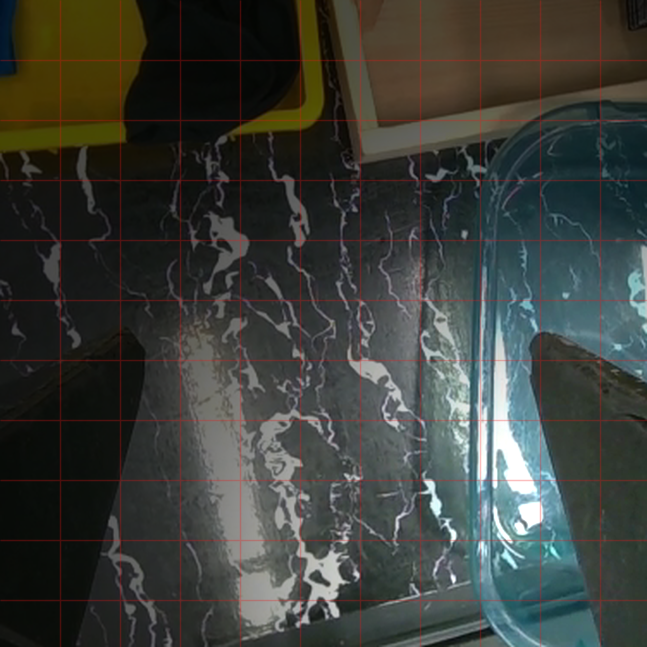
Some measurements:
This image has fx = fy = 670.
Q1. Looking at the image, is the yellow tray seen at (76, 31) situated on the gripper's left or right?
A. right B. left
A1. B

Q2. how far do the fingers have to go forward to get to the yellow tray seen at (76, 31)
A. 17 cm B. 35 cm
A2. B

